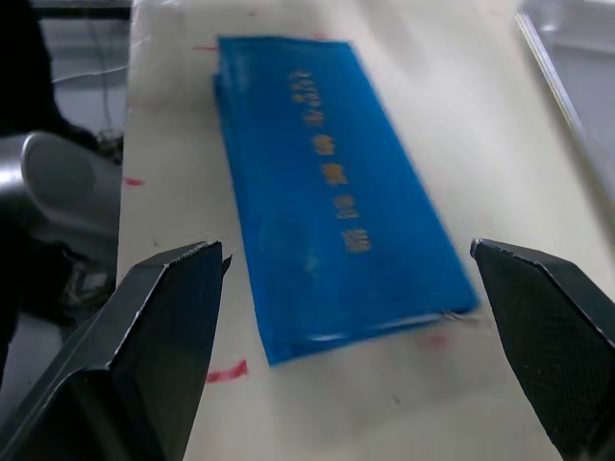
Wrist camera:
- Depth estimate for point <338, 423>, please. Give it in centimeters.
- roughly 13.3 centimeters
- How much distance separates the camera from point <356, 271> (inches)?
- roughly 5.5 inches
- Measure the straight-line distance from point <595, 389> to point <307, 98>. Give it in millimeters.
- roughly 165 millimeters
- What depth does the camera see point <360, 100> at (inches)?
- roughly 7.7 inches
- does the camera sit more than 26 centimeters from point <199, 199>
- no
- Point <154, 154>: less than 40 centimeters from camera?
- yes
